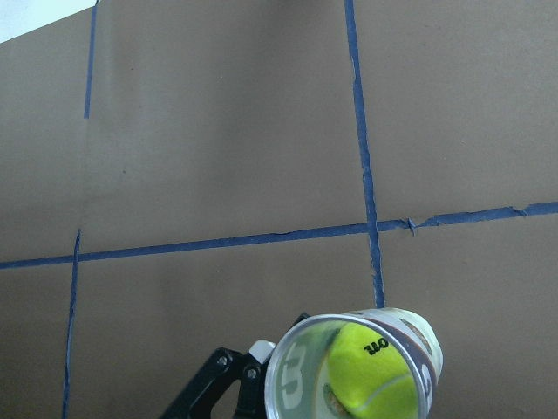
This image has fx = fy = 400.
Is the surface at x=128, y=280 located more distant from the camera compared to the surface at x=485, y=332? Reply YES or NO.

YES

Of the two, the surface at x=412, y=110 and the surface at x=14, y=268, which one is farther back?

I'd go with the surface at x=14, y=268.

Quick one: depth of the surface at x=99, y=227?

The camera is 54.4 centimeters from the surface at x=99, y=227.

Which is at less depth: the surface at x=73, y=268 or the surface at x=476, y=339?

The surface at x=476, y=339 is in front.

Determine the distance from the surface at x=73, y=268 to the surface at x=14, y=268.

roughly 11.9 centimeters

